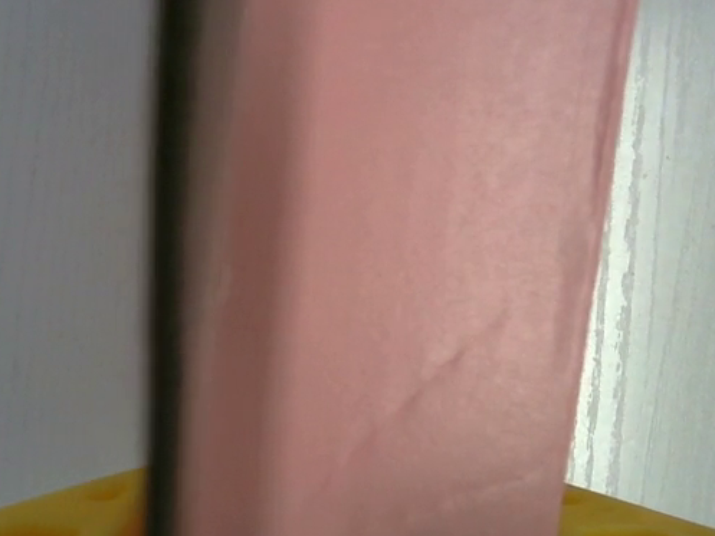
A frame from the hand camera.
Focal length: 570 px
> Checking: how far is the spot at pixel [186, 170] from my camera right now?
5.9 inches
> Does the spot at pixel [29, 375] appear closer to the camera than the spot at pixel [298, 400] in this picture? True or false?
false
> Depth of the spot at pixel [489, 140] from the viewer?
2.4 inches
